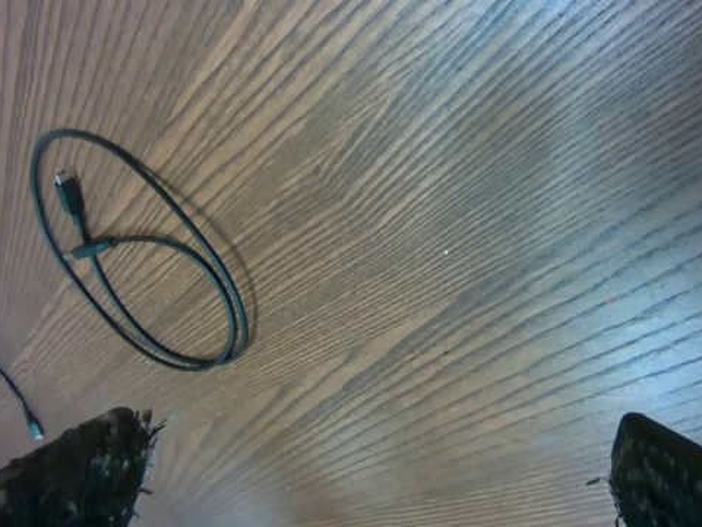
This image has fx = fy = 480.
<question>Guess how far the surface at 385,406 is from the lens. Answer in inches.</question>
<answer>It's roughly 11.5 inches from the lens.</answer>
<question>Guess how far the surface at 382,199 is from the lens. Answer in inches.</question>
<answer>It's roughly 8.8 inches from the lens.</answer>
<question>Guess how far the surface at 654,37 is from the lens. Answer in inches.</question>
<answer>It's roughly 5.7 inches from the lens.</answer>
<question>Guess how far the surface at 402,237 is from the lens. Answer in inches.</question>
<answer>It's roughly 9.0 inches from the lens.</answer>
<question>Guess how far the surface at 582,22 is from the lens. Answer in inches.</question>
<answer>It's roughly 6.1 inches from the lens.</answer>
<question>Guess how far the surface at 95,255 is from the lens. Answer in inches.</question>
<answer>It's roughly 14.2 inches from the lens.</answer>
